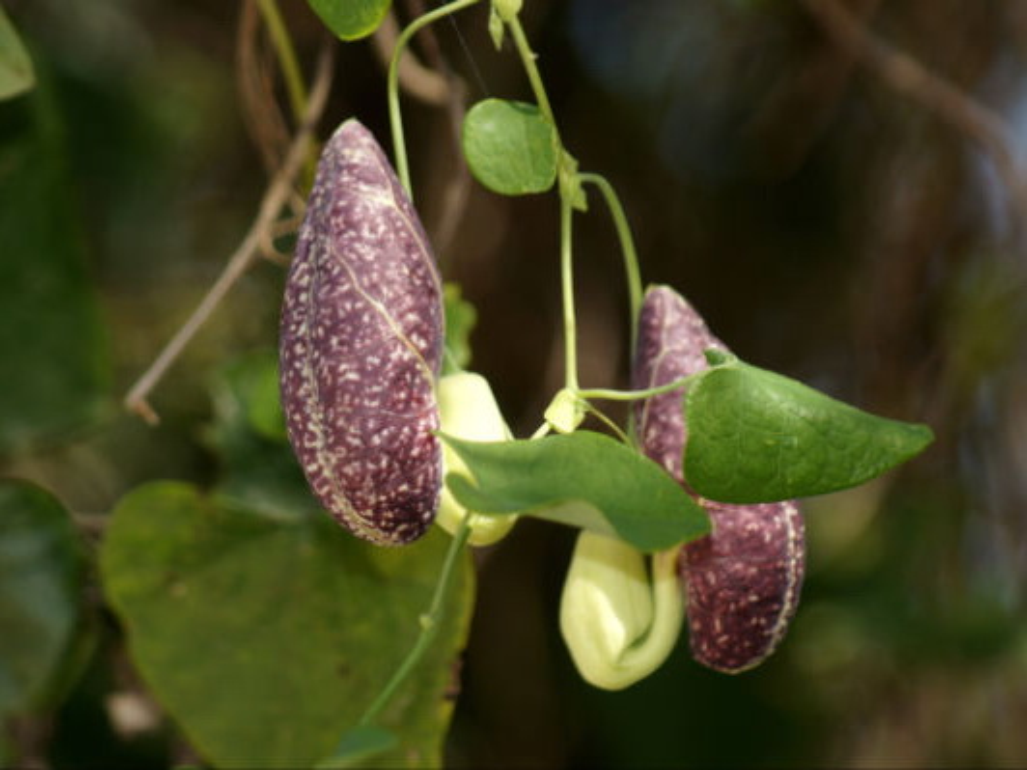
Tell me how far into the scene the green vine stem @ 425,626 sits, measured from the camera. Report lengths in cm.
38.2 cm
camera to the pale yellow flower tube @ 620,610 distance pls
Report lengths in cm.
40.6 cm
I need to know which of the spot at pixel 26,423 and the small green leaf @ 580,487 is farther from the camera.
The spot at pixel 26,423
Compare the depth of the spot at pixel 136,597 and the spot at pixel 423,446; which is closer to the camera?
The spot at pixel 423,446
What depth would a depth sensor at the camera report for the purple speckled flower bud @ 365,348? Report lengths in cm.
36.4 cm
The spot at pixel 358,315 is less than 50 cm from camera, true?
Yes
